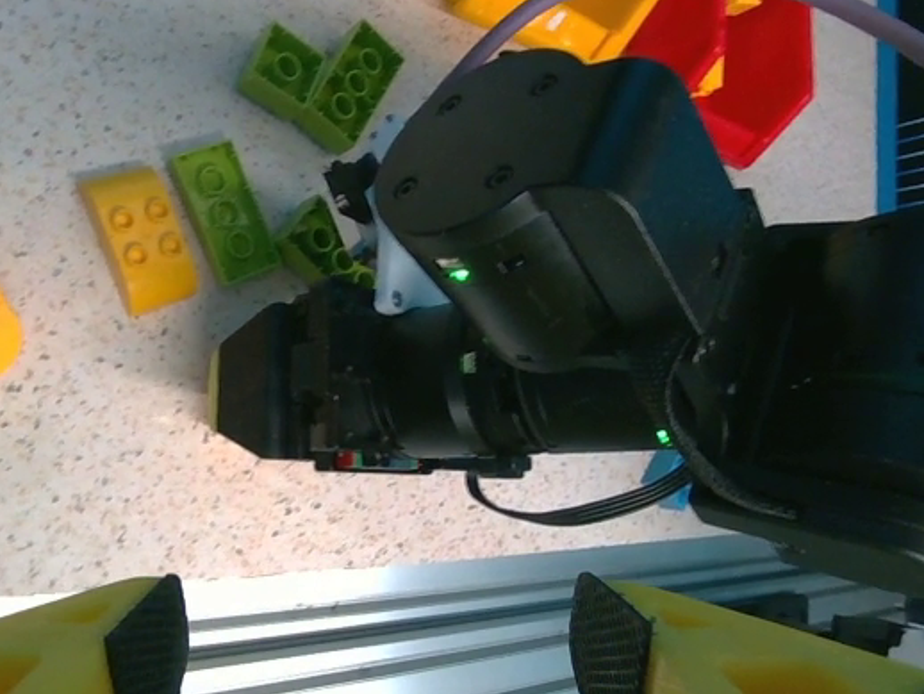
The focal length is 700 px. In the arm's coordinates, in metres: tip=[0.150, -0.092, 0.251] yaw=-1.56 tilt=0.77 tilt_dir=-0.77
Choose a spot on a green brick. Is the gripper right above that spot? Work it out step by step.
Green brick: at (225, 207)
Where the gripper would land: (67, 459)
Offset right in the image ~ 0.066 m
Offset up in the image ~ 0.116 m
Image right, in the arm's axes = (cos(yaw), sin(yaw)) = (cos(-1.56), sin(-1.56)) = (0.011, -1.000)
Image up, in the arm's axes = (-sin(yaw), cos(yaw)) = (1.000, 0.011)
Move = offset right * image right + offset up * image up = 0.066 * (0.011, -1.000) + 0.116 * (1.000, 0.011) = (0.117, -0.065) m
New position = tip + move = (0.150, -0.092) + (0.117, -0.065) = (0.267, -0.157) m
Distance to move = sqrt(0.117**2 + (-0.065)**2) = 0.134 m
Lined up (within 0.02 m)? 0.134 >= 0.02, so no
